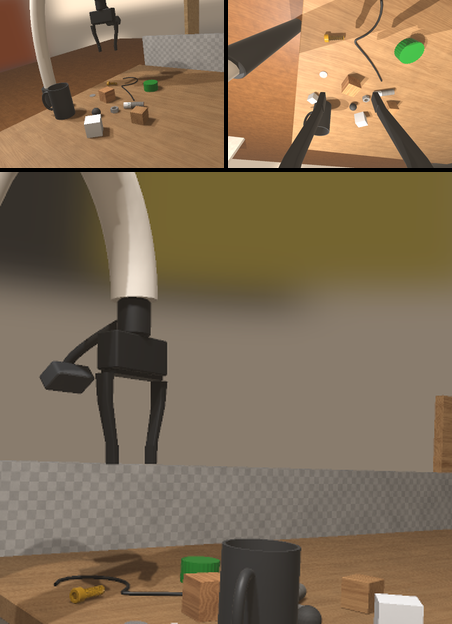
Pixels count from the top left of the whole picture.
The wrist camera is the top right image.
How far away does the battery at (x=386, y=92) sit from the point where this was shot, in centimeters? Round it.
It's about 36 centimeters away.

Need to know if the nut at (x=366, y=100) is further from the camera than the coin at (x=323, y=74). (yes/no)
yes

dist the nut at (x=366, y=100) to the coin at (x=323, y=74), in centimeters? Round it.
Somewhere around 20 centimeters.

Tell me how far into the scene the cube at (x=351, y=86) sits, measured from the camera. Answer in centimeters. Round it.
It's 30 centimeters away.

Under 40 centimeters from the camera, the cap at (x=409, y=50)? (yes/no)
yes

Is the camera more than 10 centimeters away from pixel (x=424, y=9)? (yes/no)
yes

